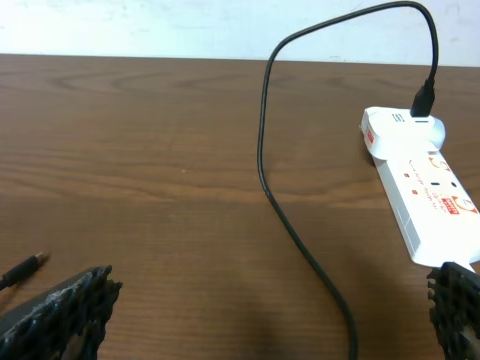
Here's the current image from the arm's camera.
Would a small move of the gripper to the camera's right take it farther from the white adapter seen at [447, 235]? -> no
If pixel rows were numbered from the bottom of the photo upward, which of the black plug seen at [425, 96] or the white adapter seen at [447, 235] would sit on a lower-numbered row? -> the white adapter
